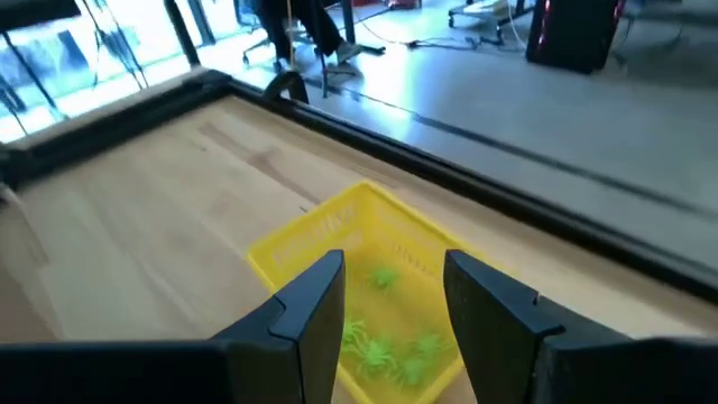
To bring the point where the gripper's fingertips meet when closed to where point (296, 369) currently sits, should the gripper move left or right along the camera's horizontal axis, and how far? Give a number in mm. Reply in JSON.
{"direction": "left", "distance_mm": 21}

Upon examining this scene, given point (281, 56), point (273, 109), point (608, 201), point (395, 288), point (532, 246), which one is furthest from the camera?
point (281, 56)

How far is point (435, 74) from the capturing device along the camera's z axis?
270.1 centimetres

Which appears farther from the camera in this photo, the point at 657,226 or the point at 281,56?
the point at 281,56

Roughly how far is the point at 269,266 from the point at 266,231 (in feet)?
0.300

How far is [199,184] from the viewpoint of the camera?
16.39 inches

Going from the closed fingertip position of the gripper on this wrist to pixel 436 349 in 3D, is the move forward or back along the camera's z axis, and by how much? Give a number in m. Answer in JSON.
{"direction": "forward", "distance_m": 0.129}

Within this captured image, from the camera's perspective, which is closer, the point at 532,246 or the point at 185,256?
the point at 532,246

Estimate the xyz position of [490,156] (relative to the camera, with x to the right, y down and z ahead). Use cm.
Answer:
(63.9, -23.9, 188.5)

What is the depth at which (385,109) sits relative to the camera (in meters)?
2.385

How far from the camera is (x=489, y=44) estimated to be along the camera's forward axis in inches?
119.77

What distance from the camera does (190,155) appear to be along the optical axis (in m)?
0.465

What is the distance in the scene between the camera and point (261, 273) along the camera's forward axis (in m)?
0.235

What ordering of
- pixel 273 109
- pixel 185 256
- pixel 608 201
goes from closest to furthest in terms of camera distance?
pixel 185 256 < pixel 273 109 < pixel 608 201

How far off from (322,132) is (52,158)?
349mm

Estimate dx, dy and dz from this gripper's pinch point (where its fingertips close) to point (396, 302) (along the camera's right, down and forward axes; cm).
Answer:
(1.1, 5.5, 16.1)

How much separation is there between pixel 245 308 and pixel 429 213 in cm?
18.1

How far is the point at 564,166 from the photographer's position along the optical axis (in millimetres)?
1762

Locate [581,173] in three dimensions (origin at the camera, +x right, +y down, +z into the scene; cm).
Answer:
(101.2, -13.9, 171.2)

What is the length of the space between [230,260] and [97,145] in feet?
1.052

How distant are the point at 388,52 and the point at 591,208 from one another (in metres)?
2.213

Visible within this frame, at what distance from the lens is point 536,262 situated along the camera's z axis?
292 mm

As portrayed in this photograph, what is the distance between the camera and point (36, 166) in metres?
0.450

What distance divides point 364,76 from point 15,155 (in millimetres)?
2569

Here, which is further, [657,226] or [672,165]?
[672,165]

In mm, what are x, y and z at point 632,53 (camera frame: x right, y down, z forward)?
(1930, -1090, 2631)

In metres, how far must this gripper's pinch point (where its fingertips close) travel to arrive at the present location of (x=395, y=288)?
0.176
